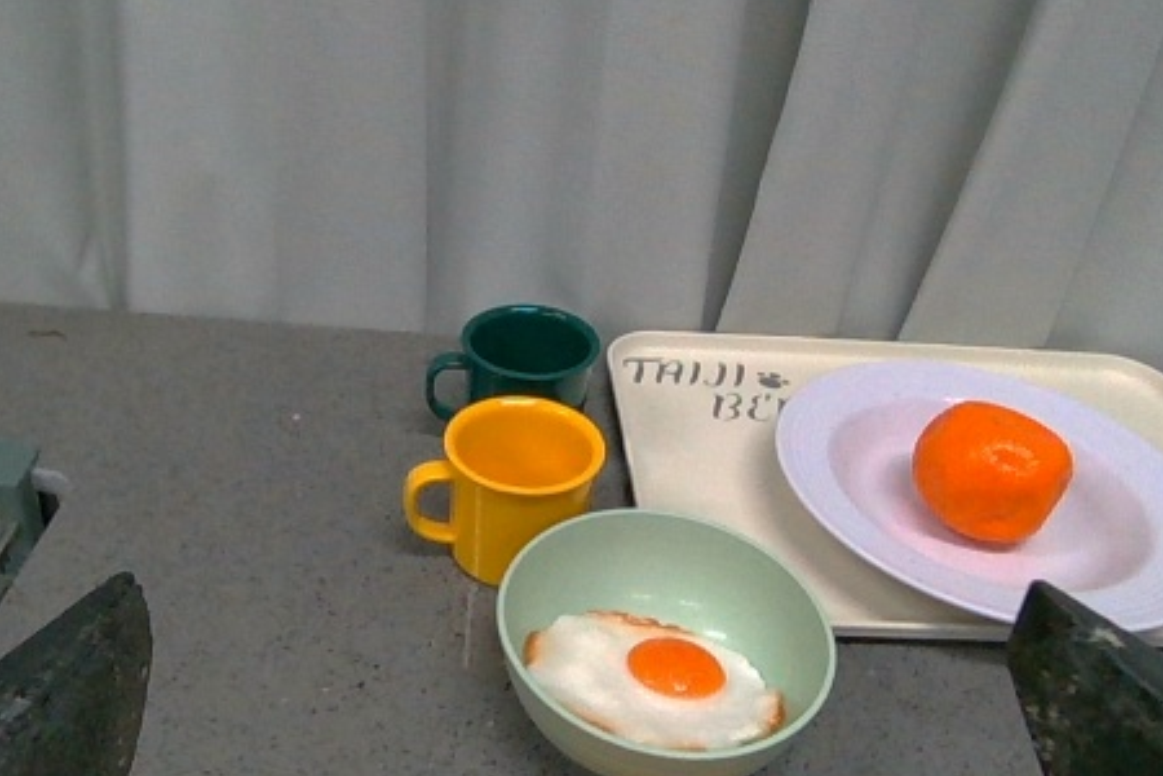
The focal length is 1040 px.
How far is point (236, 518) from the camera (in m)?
0.54
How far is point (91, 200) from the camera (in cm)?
69.1
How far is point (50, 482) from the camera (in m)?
0.57
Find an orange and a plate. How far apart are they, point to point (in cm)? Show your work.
Orange: pixel (991, 472), depth: about 51.0 cm
Plate: pixel (1130, 539), depth: about 55.0 cm
Difference across the image: about 10.3 cm
Depth difference = 55.0 - 51.0 = 4.0 cm
Total distance = sqrt(difference across the image^2 + depth difference^2) = sqrt(10.3^2 + 4.0^2) = 11.0 cm
